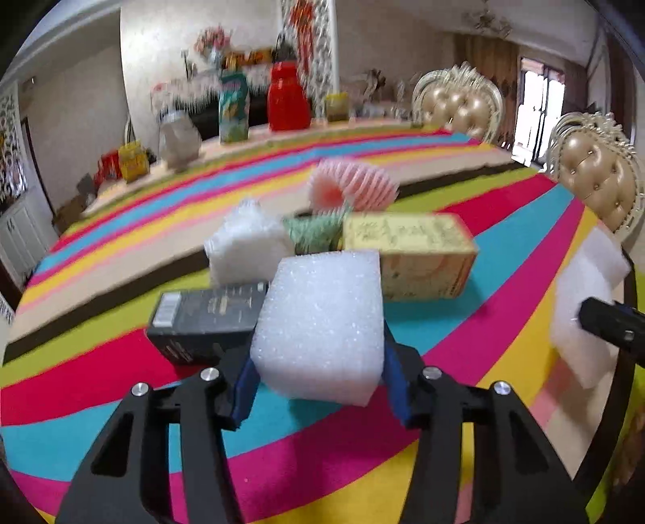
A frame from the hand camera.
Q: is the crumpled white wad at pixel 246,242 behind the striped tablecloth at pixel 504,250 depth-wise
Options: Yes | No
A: No
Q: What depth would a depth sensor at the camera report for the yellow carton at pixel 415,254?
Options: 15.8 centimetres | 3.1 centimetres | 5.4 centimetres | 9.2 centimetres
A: 15.8 centimetres
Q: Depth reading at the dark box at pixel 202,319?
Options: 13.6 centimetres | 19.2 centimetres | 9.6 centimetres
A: 13.6 centimetres
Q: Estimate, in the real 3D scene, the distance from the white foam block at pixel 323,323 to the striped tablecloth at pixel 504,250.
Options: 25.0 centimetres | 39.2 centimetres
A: 25.0 centimetres
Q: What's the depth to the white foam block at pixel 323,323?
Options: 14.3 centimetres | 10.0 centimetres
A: 10.0 centimetres
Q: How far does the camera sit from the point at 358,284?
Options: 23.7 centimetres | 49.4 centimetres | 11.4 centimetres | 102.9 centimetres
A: 11.4 centimetres
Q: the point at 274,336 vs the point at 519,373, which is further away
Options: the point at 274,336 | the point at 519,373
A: the point at 519,373
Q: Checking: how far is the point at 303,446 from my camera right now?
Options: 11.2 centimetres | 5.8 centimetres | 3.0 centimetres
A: 11.2 centimetres
